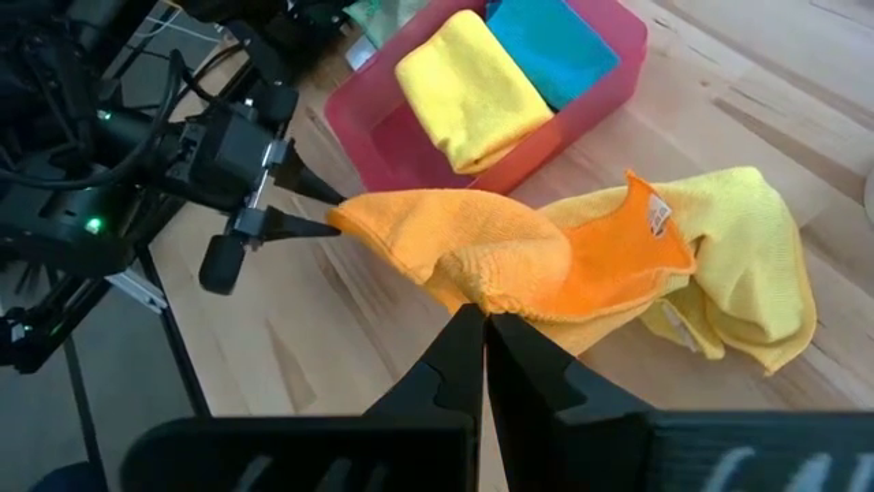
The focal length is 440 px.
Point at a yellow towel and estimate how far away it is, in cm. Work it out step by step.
Position in the image: (478, 104)
Endpoints: (424, 127), (512, 60)
Apparent size = sqrt((512 - 424)^2 + (127 - 60)^2) = 111 px
True size ≈ 9.6 cm
Depth = focal length * true size / apparent size = 440 * 9.6 / 111 = 38.1 cm
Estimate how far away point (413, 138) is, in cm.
46.8
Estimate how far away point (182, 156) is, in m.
0.317
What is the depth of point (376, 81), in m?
0.453
